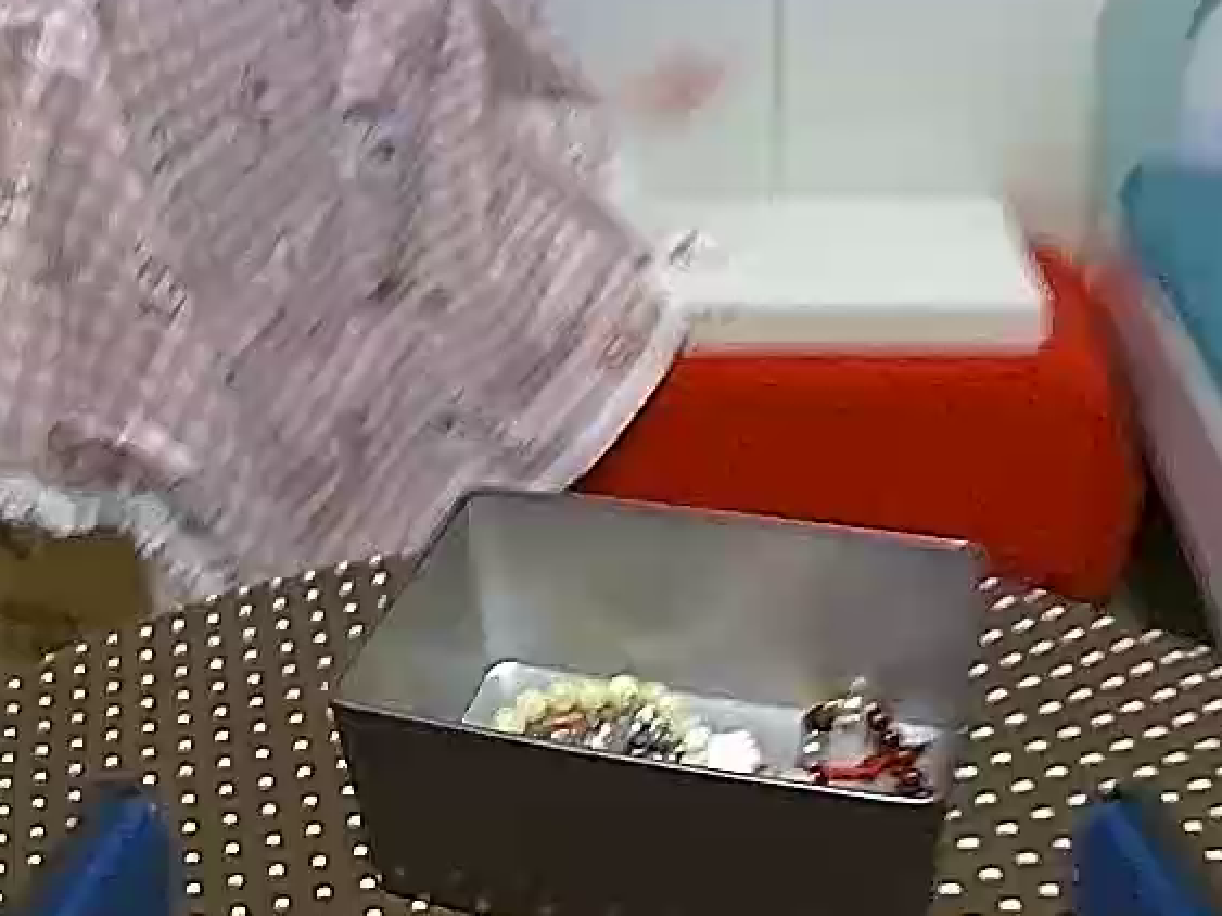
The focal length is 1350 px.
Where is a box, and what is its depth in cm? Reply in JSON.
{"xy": [795, 878], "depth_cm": 28.6}
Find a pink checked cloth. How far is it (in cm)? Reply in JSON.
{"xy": [192, 192], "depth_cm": 90.1}
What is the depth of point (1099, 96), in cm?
145.6
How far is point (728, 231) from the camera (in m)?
1.498
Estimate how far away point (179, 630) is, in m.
0.435
